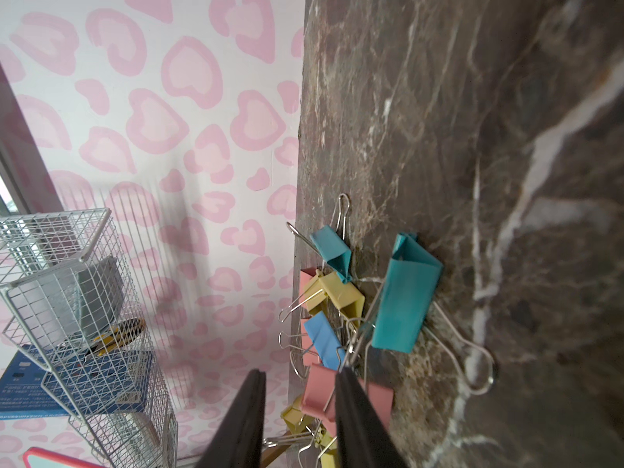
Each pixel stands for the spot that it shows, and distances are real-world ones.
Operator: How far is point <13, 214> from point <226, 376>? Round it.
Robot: Around 0.50 meters.
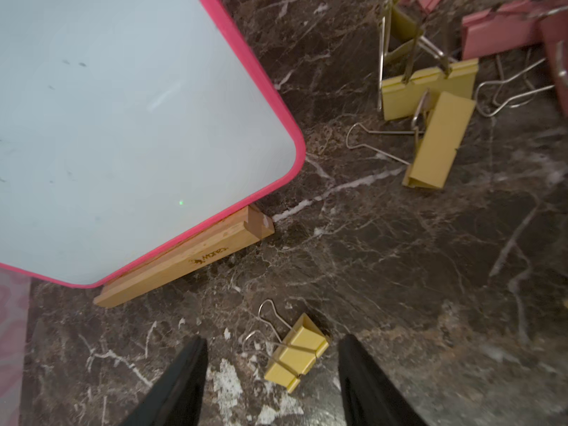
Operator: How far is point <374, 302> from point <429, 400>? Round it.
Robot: Around 0.06 meters.
